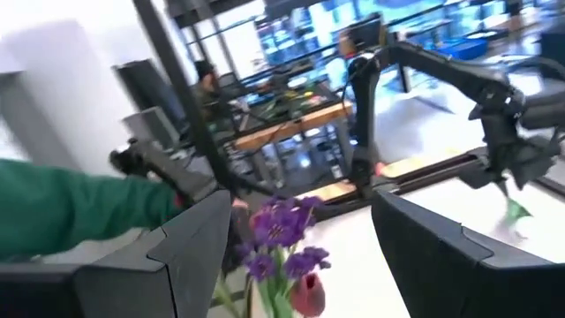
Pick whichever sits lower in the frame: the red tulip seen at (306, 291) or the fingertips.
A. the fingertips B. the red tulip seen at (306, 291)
B
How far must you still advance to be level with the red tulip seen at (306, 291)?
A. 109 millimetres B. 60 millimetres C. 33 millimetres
A
